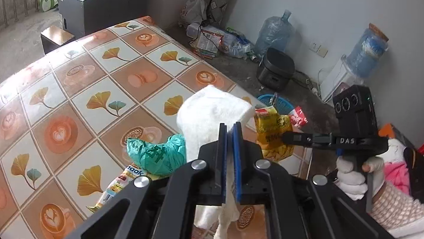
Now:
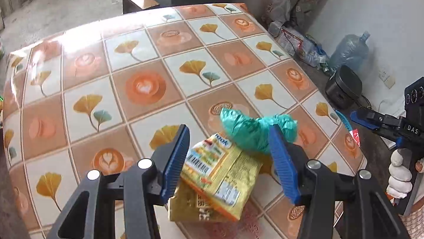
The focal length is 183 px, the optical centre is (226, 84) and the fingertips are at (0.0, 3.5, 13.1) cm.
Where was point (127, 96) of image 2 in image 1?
[48, 148]
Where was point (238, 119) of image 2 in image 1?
[141, 151]
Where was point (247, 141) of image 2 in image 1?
[159, 168]
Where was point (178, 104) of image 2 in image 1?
[92, 144]
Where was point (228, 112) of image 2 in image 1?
[132, 144]
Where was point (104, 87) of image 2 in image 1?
[28, 144]
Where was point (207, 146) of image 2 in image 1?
[122, 182]
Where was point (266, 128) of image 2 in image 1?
[174, 150]
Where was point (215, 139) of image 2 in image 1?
[128, 172]
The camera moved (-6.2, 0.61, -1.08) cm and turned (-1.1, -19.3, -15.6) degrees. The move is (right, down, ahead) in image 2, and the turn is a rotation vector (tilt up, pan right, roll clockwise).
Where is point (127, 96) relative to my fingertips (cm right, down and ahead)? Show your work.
Same point in image 1: (48, 148)
Lens distortion: too large to triangulate
Estimated depth ≈ 25.4 cm
Right of the camera ≈ -15.3 cm
Down from the camera ≈ 1.8 cm
From the fingertips = (right, down, depth) - fingertips = (-15.3, 1.8, 25.4) - (0.0, 3.5, 13.1) = (-15.3, -1.7, 12.3) cm
Is that point where the fingertips would close? no
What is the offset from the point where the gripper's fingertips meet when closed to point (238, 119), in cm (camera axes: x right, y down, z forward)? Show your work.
Same point in image 1: (141, 151)
Lens distortion: too large to triangulate
Estimated depth ≈ 22.6 cm
Right of the camera = (x - centre x) · depth / focal length = (238 - 226) · 22.6 / 183 = 1.5 cm
Down from the camera = (y - centre y) · depth / focal length = (119 - 84) · 22.6 / 183 = 4.3 cm
From the fingertips = (right, down, depth) - fingertips = (1.5, 4.3, 22.6) - (0.0, 3.5, 13.1) = (1.5, 0.8, 9.5) cm
Is that point where the fingertips would close? no
